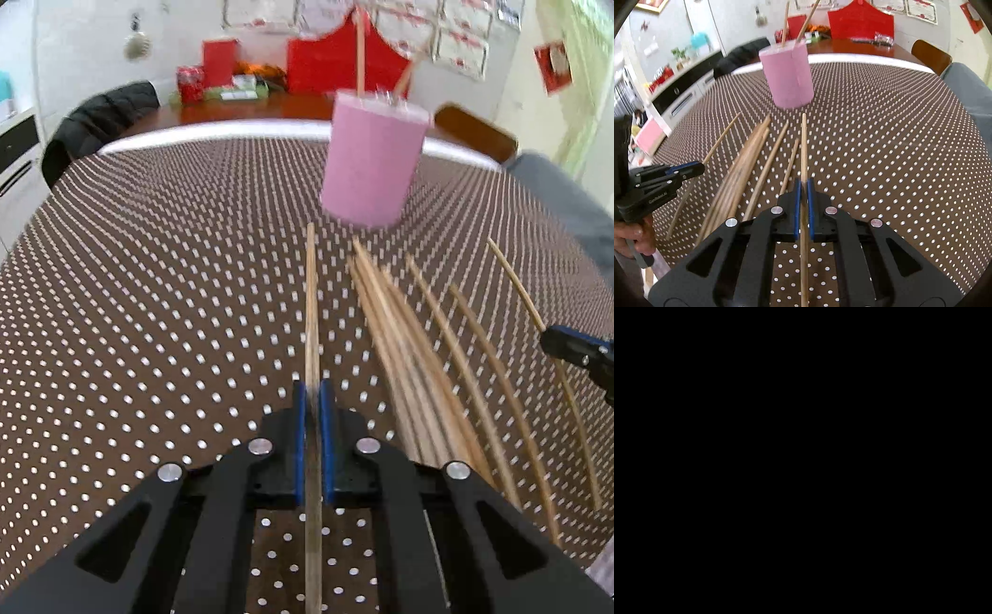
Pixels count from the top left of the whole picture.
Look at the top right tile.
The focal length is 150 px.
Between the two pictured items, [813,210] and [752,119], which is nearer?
[813,210]

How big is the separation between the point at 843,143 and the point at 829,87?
0.160 meters

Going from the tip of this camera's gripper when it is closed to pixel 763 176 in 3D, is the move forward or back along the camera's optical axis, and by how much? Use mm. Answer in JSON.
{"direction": "forward", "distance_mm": 40}

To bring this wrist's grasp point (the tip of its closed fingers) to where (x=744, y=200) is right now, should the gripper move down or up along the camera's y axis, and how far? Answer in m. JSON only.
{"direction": "down", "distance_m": 0.029}

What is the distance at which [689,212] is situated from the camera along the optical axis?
0.149 m

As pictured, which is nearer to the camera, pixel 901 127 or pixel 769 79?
pixel 901 127

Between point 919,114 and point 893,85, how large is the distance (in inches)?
3.92

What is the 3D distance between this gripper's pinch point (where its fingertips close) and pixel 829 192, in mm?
34

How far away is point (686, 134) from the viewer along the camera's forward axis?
11.26 inches

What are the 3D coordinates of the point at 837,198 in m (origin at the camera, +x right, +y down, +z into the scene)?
(0.035, 0.054, 0.141)

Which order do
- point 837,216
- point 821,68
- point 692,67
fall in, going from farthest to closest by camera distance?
point 692,67, point 821,68, point 837,216

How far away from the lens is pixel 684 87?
81.4cm

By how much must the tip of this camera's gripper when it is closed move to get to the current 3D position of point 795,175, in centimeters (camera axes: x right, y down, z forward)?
(-1.1, -0.1, 3.8)

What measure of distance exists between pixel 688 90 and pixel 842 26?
4.032 feet

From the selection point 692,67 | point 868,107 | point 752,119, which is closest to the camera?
point 868,107

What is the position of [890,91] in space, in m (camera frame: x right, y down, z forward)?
(0.177, -0.112, 0.246)

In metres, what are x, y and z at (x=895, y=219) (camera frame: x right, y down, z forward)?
(0.092, 0.073, 0.110)

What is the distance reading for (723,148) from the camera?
0.730ft

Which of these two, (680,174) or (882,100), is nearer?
(680,174)

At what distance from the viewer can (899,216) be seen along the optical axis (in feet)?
0.364

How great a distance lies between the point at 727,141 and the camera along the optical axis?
23.2 cm

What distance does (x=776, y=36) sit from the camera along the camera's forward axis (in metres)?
0.671

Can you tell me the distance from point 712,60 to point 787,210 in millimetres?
1524

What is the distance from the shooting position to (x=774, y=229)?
0.067 m

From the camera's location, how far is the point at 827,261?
0.099 m

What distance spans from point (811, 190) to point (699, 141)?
277 mm

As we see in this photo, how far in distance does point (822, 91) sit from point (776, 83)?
102 millimetres
